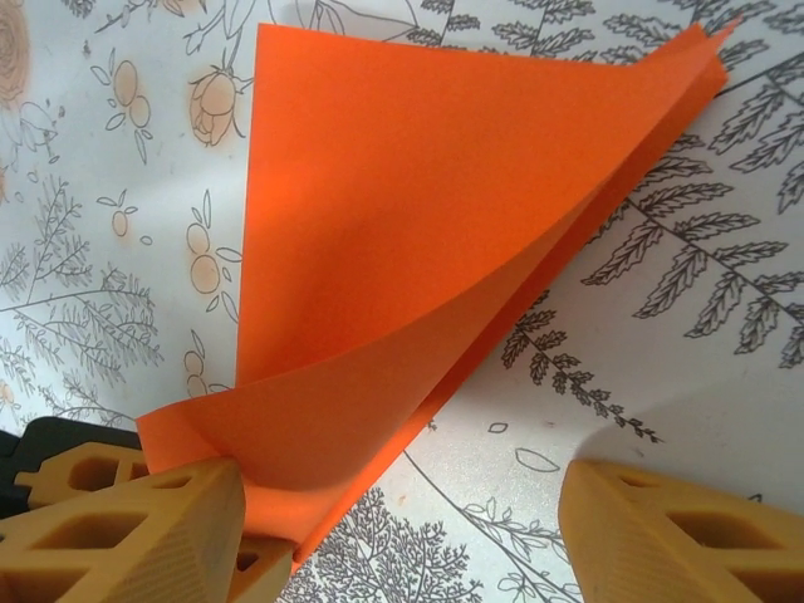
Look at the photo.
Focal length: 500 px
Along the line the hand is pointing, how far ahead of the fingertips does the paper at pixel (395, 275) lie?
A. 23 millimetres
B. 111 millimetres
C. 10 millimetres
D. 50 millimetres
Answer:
A
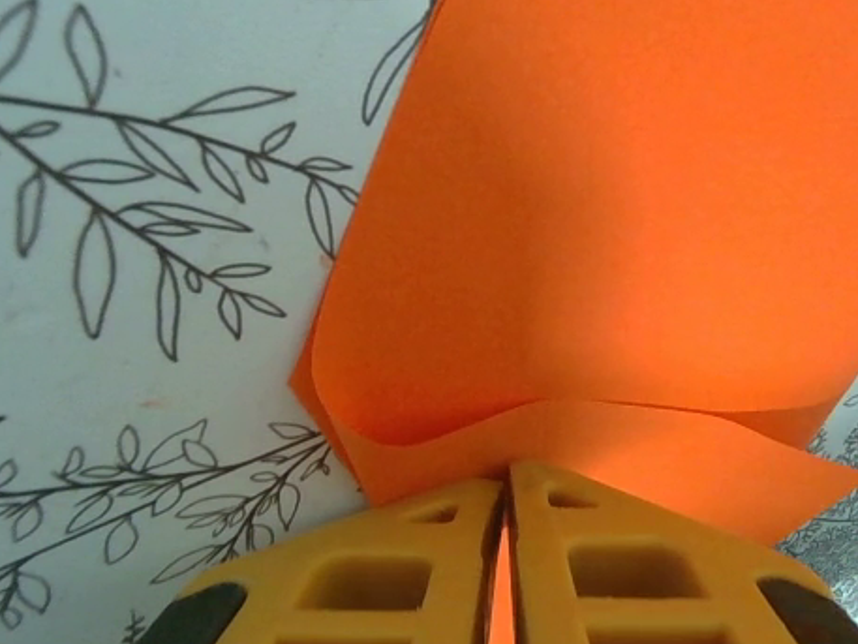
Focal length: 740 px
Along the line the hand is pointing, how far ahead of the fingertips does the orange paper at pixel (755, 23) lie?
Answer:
8 millimetres.
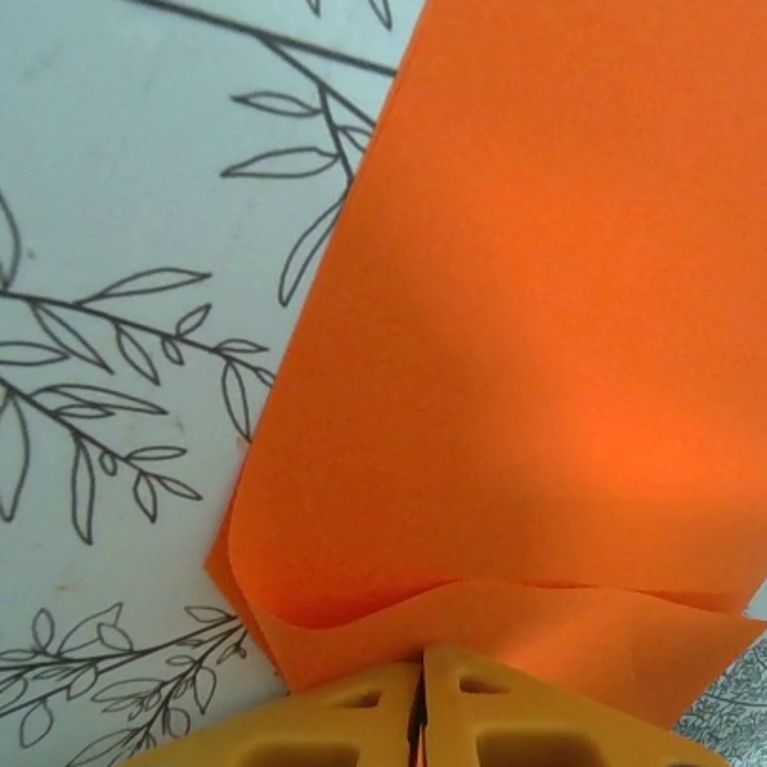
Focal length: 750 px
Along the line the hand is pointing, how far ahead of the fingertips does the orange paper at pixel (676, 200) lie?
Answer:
8 millimetres.
